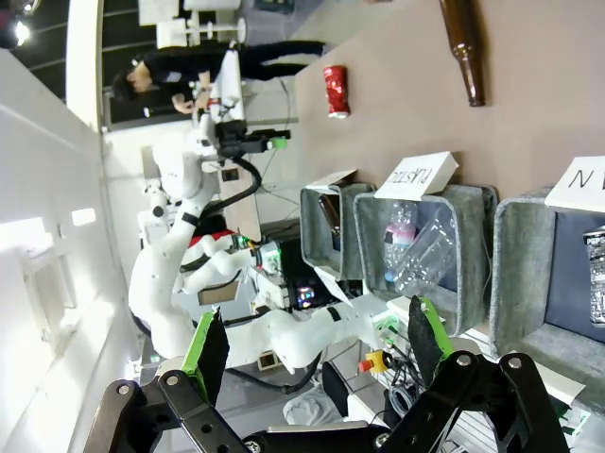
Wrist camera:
(1) How far off is the spot at (300,352) from whoever took this picture? Answer in centimeters.
Solution: 89.1 centimetres.
(2) Where along the depth axis is the spot at (93,194), counting from the camera? Answer in centimeters.
Solution: 426.3 centimetres.
(3) Tell me how far into the scene the spot at (315,151) sits, measured from the camera. Answer in centimeters.
Solution: 104.4 centimetres.
(4) Out of the spot at (577,212) and the spot at (418,114), which one is the farther away?
Solution: The spot at (418,114).
(5) Compute the depth of the spot at (560,71) in camera coordinates. Answer in centimeters.
Solution: 30.6 centimetres.
(6) what is distance between the spot at (300,352) and the spot at (418,114)
Answer in centimeters.
Solution: 66.1 centimetres.
(7) Any idea how far the spot at (343,351) is from the spot at (315,151)? Answer in centimeters.
Solution: 203.3 centimetres.
